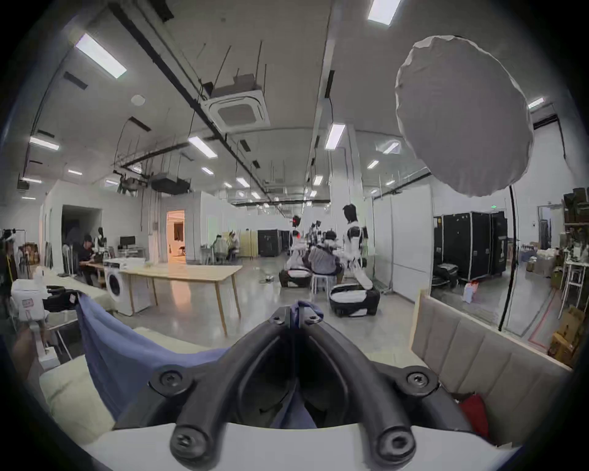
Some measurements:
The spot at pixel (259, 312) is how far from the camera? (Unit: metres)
2.48 m
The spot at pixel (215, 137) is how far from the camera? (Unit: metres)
3.63 m
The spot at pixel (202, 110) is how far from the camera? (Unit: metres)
2.54 m
